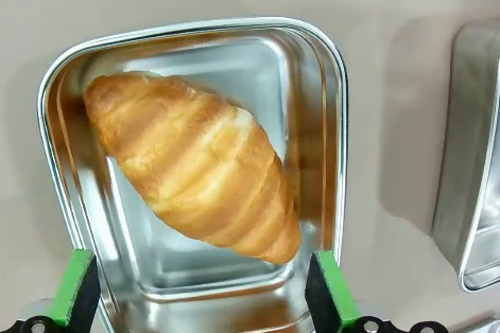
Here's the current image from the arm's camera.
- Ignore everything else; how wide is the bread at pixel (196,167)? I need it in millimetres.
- 66 millimetres
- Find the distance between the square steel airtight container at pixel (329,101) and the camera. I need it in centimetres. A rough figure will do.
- 16 centimetres
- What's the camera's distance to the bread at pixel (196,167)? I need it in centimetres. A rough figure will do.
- 17 centimetres
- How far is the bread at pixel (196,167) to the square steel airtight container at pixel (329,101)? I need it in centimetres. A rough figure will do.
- 7 centimetres
